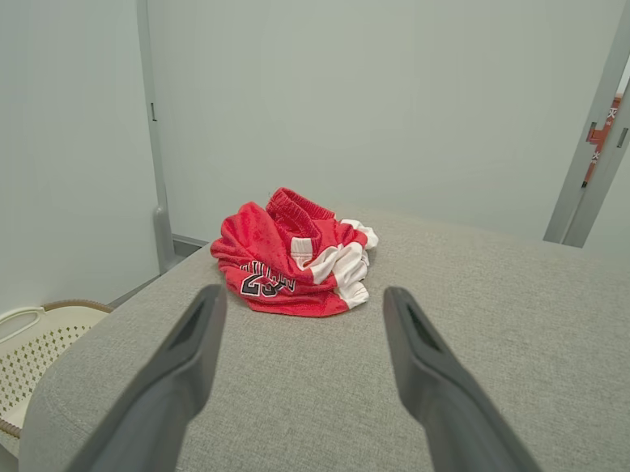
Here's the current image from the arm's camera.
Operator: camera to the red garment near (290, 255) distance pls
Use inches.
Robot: Somewhere near 14.6 inches.
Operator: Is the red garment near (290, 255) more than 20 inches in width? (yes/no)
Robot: no
